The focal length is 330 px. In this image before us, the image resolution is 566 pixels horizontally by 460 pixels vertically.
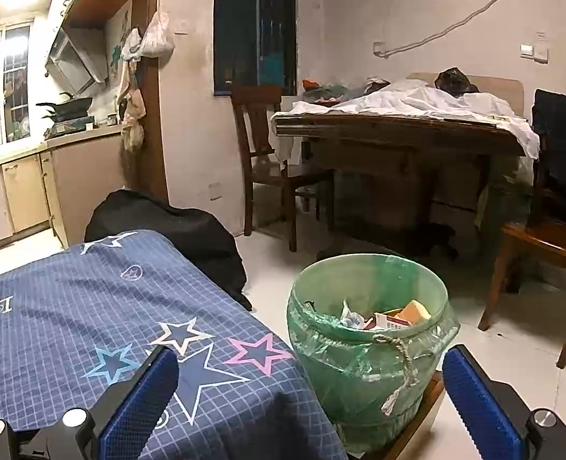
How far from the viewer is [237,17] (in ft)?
5.990

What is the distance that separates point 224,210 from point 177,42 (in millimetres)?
1059

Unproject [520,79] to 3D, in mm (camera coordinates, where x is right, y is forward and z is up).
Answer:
(1317, 1375, 901)

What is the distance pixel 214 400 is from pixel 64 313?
0.953 ft

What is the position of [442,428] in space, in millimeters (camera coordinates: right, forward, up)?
(412, 675, -519)

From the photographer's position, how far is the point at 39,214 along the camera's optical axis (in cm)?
258.8

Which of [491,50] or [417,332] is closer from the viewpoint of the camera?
[417,332]

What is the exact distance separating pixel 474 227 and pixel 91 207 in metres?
2.264

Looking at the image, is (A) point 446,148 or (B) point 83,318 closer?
(B) point 83,318

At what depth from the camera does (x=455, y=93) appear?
151.0 centimetres

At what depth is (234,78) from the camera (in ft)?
6.369

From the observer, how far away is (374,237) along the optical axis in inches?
57.98

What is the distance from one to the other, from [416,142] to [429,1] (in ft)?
5.168

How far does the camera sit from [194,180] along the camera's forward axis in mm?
1833

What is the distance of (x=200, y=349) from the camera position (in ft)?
1.106

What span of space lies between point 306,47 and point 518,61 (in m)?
1.553

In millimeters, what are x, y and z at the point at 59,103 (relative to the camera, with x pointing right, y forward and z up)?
(-1637, 1860, 939)

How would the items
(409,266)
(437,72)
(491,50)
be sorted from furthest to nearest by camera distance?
(437,72) → (491,50) → (409,266)

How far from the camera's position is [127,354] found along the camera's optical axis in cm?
32.2

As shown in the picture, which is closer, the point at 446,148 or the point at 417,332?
the point at 417,332

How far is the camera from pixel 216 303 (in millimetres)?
421

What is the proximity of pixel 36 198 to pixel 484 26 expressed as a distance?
3836 mm

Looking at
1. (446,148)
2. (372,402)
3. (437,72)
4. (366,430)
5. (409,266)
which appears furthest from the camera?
(437,72)
